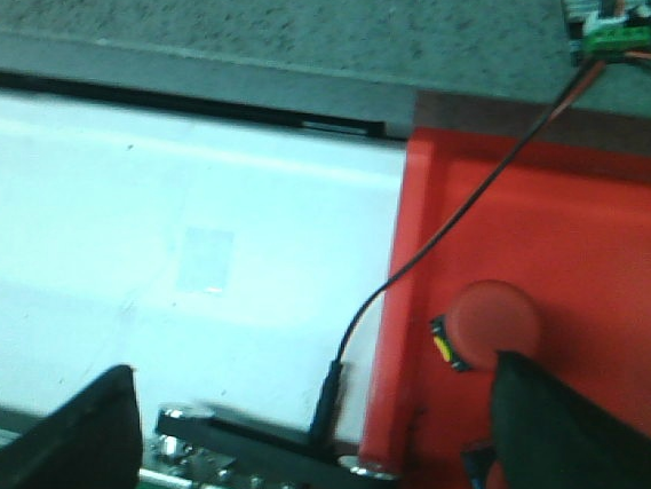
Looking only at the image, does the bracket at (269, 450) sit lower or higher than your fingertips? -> The bracket at (269, 450) is lower in the image.
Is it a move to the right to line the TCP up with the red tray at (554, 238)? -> Yes
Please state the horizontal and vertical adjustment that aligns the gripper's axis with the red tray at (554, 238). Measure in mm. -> To line the gripper up with the red tray at (554, 238) in its own frame, it should move 131 mm right and 31 mm down.
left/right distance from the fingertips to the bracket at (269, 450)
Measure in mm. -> Maybe 20 mm left.
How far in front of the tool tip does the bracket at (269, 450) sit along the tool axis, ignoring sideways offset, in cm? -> Still 10.2 cm.
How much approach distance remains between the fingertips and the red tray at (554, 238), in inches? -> Around 7.4 in to go.
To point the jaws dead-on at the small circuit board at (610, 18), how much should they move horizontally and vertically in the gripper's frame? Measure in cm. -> It's 11.4 cm right and 7.7 cm up in the gripper's frame.
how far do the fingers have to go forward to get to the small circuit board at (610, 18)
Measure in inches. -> Around 5.3 in forward.
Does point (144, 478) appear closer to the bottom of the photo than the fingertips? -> Yes.
